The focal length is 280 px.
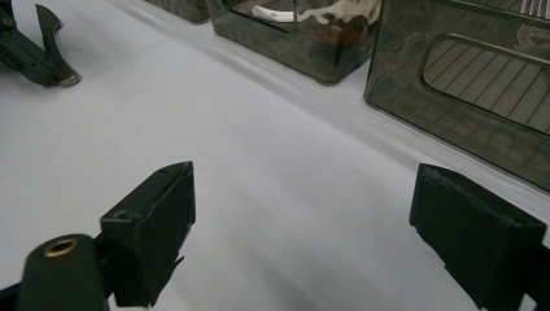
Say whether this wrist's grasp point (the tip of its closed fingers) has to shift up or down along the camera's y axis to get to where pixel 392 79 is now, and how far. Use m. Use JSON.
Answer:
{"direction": "up", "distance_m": 0.052}

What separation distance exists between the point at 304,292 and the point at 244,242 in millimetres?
37

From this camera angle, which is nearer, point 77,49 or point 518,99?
point 518,99

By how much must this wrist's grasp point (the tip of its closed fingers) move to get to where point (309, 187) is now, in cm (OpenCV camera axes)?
(1.1, 1.1, 4.7)

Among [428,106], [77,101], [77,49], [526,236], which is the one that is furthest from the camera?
[77,49]

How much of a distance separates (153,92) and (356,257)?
0.195 m

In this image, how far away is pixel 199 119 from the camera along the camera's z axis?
0.204 meters

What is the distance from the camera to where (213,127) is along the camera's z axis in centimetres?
19.7

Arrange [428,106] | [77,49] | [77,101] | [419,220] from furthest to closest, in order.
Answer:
[77,49], [77,101], [428,106], [419,220]

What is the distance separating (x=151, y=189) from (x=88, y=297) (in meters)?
0.031

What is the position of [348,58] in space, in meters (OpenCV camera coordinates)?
(0.054, -0.071, 0.208)

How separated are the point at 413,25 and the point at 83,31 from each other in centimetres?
34.4

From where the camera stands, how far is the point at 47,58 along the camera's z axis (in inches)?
9.46

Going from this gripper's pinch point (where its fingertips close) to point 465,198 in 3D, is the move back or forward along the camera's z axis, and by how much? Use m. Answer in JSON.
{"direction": "back", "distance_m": 0.040}

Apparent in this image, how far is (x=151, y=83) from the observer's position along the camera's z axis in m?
0.239

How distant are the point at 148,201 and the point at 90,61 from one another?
0.897ft

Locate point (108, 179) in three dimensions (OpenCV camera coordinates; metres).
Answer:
(-0.104, 0.015, 0.176)

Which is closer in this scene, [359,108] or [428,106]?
[428,106]

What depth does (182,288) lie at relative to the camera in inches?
5.11

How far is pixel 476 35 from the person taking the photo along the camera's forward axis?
0.408 feet

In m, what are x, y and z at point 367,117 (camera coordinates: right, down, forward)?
(0.063, -0.026, 0.190)

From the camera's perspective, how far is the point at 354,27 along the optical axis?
0.634 ft

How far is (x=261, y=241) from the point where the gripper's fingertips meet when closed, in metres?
0.049

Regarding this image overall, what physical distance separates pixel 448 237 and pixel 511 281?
17 millimetres

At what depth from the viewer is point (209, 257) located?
13.8cm

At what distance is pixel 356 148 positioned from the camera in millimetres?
174
